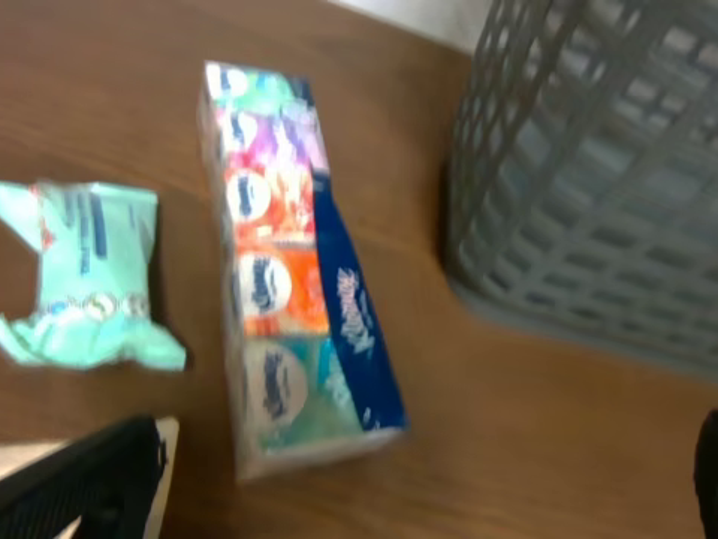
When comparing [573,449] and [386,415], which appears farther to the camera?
[573,449]

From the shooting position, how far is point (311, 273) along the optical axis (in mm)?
250

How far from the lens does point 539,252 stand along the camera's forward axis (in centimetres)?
25.4

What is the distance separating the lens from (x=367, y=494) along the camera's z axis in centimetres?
25.0

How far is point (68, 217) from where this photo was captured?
24.6 cm

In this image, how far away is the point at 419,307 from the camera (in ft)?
1.08

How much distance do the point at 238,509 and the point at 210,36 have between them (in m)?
0.40

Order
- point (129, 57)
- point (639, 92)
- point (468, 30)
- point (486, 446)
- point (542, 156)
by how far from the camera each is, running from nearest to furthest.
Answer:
point (639, 92), point (542, 156), point (486, 446), point (129, 57), point (468, 30)

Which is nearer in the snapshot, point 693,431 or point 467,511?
point 467,511

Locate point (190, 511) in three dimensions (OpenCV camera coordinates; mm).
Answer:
(-77, 111, 227)

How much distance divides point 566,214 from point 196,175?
0.806 feet

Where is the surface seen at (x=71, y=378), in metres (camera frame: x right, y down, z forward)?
(-0.141, 0.053, 0.247)

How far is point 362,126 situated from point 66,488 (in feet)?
1.29

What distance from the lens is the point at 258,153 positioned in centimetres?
28.9

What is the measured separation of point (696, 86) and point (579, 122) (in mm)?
43

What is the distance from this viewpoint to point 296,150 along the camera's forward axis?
0.979ft

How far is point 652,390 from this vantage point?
0.34 m

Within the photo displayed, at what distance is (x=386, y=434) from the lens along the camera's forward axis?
0.726 ft

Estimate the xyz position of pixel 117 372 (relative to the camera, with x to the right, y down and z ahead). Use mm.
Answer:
(-122, 52, 254)

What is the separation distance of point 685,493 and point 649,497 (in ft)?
0.10

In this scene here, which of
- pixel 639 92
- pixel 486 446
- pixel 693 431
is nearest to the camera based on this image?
pixel 639 92

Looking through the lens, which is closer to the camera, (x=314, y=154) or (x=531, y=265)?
(x=531, y=265)

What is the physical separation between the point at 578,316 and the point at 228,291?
8.23 inches
